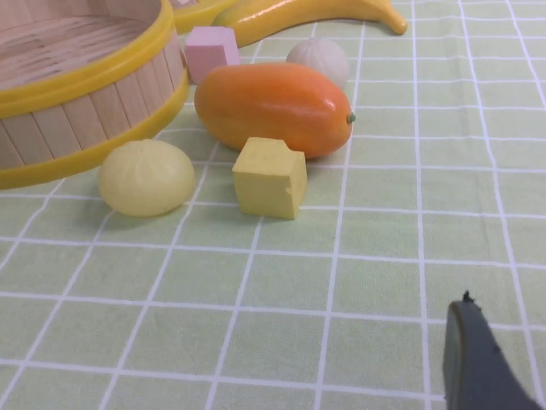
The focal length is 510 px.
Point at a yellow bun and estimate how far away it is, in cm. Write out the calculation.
Pixel: (145, 177)
Edges: (99, 184), (194, 172)
Size in pixels = √((194 - 99)² + (184 - 172)²) = 96 px
Physical size ≈ 5.6 cm
Distance = focal length × physical size / size in pixels = 510 × 5.6 / 96 = 29.8 cm
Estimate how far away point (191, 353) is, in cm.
25.5
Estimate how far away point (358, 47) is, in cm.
45.0
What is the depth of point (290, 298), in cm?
27.1
